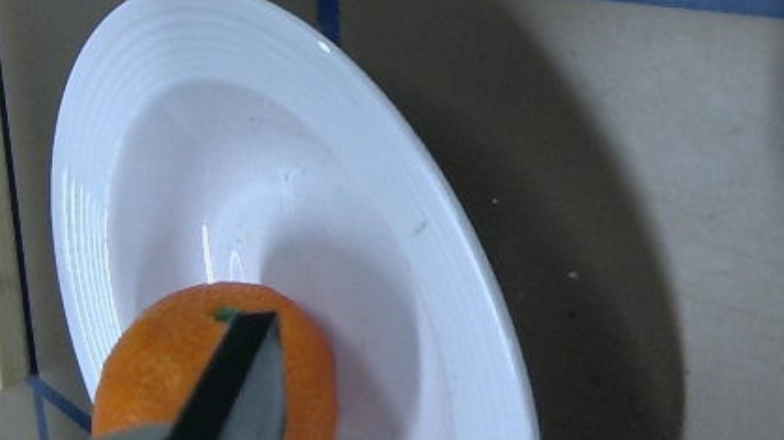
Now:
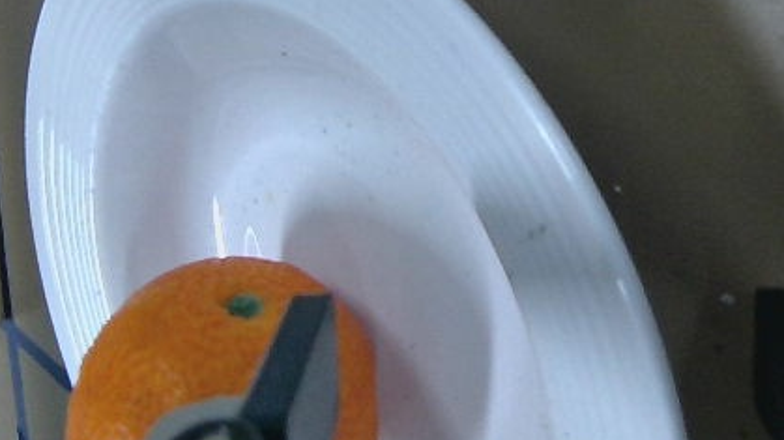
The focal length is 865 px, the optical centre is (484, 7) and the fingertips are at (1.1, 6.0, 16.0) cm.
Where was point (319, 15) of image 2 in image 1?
[273, 89]
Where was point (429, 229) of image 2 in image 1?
[368, 253]
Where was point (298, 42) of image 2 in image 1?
[261, 110]
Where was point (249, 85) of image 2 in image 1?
[228, 145]
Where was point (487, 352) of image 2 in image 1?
[416, 346]
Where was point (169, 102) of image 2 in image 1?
[166, 163]
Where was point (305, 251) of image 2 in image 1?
[278, 274]
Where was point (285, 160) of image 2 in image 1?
[259, 204]
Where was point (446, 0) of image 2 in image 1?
[353, 74]
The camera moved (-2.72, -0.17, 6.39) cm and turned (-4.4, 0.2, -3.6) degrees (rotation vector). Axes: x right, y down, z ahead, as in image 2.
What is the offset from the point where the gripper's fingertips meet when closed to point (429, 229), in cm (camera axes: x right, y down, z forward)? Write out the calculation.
Same point in image 1: (368, 253)
Lens distortion: small
Corrected for the turn = (368, 253) rotated by (4.4, -0.2, 3.6) degrees = (354, 175)
Disparity in x = 354 - 429 = -75 px
Pixels from centre = 354 - 484 = -130 px
Depth = (focal length * move right - pixels from centre * move ahead) / disparity = (865 * (-2.72) - (-130) * 6.39) / (-75) = (-2352.8 - (-830.7)) / (-75) = -1522.1 / (-75) = 20.3 cm
Right of the camera = (x - centre x) * depth / focal length = (429 - 484) * 20.3 / 865 = -1.3 cm
Down from the camera = (y - centre y) * depth / focal length = (229 - 7) * 20.3 / 865 = 5.2 cm
Offset = (right, down, depth) - fingertips = (-1.3, 5.2, 20.3) - (1.1, 6.0, 16.0) = (-2.4, -0.8, 4.3) cm
Between the fingers? no
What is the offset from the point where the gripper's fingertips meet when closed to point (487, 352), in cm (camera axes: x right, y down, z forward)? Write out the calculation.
Same point in image 1: (416, 346)
Lens distortion: small
Corrected for the turn = (416, 346) rotated by (4.4, -0.2, 3.6) degrees = (396, 267)
Disparity in x = 396 - 487 = -91 px
Pixels from centre = 396 - 484 = -88 px
Depth = (focal length * move right - pixels from centre * move ahead) / disparity = (865 * (-2.72) - (-88) * 6.39) / (-91) = (-2352.8 - (-562.32)) / (-91) = -1790.48 / (-91) = 19.7 cm
Right of the camera = (x - centre x) * depth / focal length = (487 - 484) * 19.7 / 865 = 0.1 cm
Down from the camera = (y - centre y) * depth / focal length = (352 - 7) * 19.7 / 865 = 7.9 cm
Offset = (right, down, depth) - fingertips = (0.1, 7.9, 19.7) - (1.1, 6.0, 16.0) = (-1.0, 1.9, 3.7) cm
Between the fingers? no
